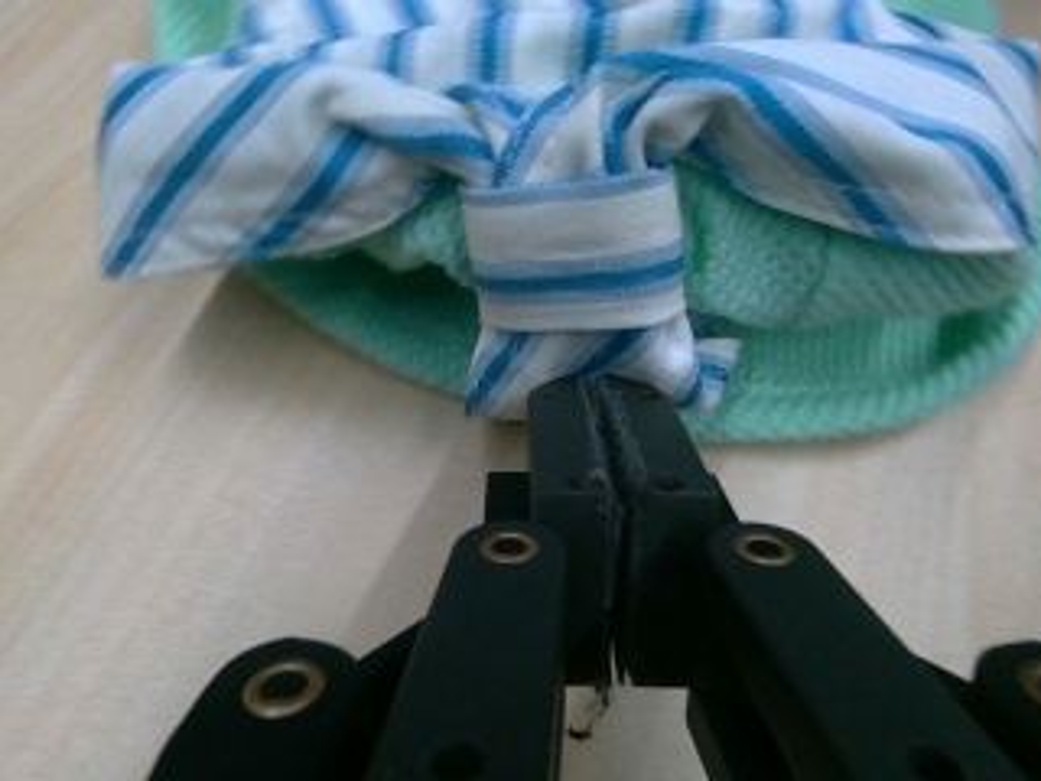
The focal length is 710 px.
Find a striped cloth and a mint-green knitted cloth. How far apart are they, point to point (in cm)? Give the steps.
Striped cloth: at (847, 105), depth ≈ 8.2 cm
Mint-green knitted cloth: at (795, 301), depth ≈ 9.5 cm
Offset in the image plane ≈ 2.1 cm
Depth offset = 9.5 − 8.2 = 1.3 cm
Total distance = √(offset in the image plane² + depth offset²) = √(2.1² + 1.3²) = 2.5 cm
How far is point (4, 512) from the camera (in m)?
0.113
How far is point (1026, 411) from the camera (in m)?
0.129
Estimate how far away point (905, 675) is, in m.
0.054
